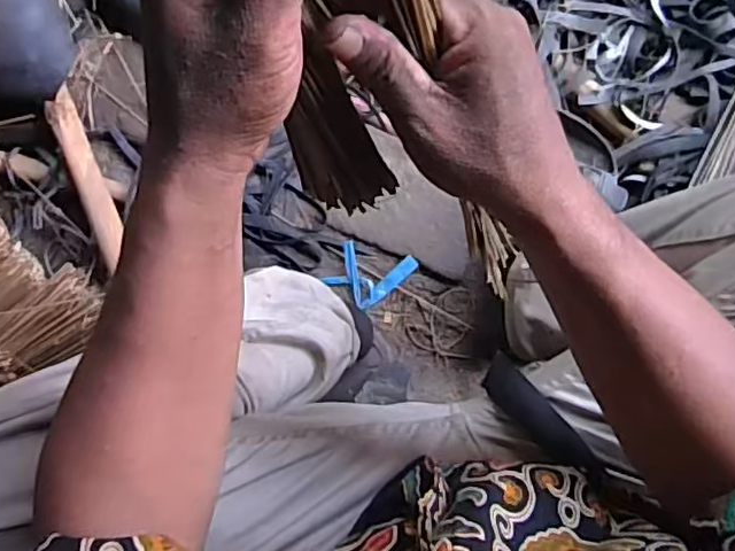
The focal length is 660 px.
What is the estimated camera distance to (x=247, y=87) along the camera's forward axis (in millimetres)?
261

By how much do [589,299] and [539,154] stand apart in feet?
0.256

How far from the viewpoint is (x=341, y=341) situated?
66.5 cm

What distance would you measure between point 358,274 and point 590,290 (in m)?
0.442

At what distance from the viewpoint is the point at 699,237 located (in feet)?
1.562

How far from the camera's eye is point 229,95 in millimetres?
262

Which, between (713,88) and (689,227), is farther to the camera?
(713,88)

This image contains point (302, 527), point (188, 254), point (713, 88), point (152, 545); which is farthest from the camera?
point (713, 88)

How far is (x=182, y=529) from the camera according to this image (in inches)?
14.11

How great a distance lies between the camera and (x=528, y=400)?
48.8 centimetres

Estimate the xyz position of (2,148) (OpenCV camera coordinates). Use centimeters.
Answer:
(-39.5, -13.7, 71.8)

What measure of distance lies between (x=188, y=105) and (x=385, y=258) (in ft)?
1.631

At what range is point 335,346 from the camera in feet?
2.134

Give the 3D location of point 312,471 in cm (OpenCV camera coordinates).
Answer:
(-4.0, 14.4, 48.6)

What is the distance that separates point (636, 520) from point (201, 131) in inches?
12.80

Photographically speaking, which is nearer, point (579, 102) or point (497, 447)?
point (497, 447)

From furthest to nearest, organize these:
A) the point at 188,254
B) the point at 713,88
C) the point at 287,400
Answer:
the point at 713,88
the point at 287,400
the point at 188,254

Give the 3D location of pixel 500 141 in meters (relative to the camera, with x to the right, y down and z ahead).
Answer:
(0.059, -0.059, 0.293)

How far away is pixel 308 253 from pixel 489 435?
13.25 inches

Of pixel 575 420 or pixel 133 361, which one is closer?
pixel 133 361

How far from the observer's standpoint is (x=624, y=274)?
316 mm

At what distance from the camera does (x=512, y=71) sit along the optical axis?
0.940 ft

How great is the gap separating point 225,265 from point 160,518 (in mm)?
140
